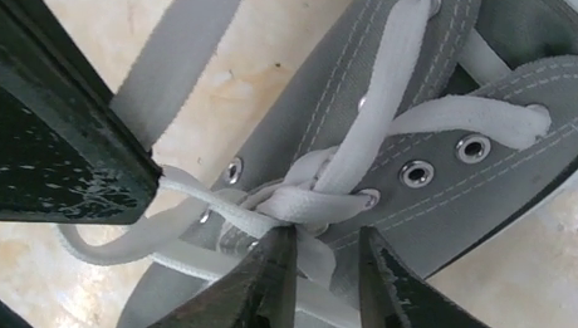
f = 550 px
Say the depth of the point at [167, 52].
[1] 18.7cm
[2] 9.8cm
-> 2
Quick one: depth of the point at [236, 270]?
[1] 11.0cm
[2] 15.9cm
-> 1
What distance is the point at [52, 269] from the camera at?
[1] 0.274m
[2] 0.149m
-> 1
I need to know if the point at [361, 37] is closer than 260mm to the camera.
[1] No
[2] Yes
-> 2
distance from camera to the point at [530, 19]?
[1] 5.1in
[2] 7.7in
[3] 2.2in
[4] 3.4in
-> 1
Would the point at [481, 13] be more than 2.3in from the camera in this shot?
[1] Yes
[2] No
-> 1
